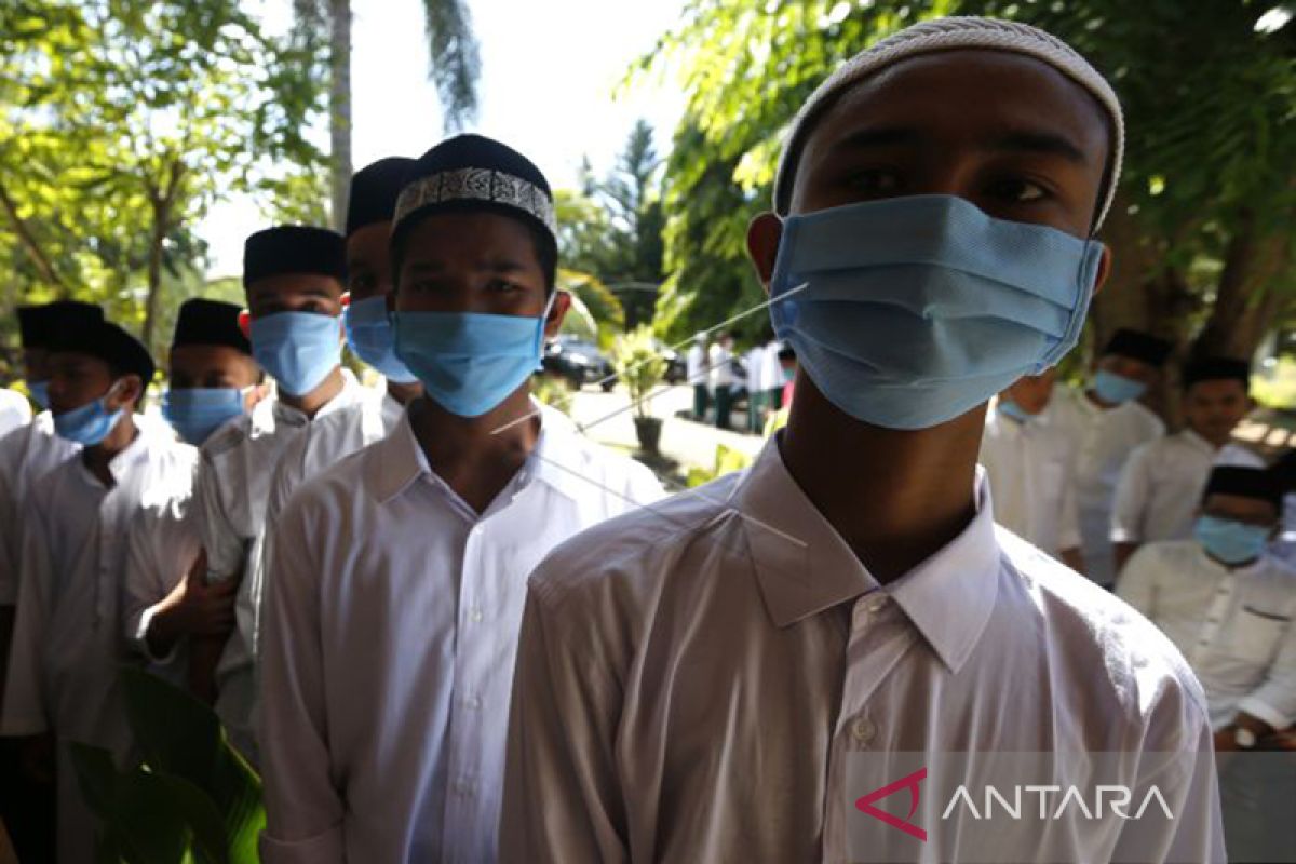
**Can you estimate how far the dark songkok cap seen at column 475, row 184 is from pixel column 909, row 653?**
~60.8 cm.

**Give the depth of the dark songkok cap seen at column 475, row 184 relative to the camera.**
~102.9 cm.

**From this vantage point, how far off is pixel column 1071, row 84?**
~69.8 cm.

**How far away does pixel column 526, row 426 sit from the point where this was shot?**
~109.1 cm.

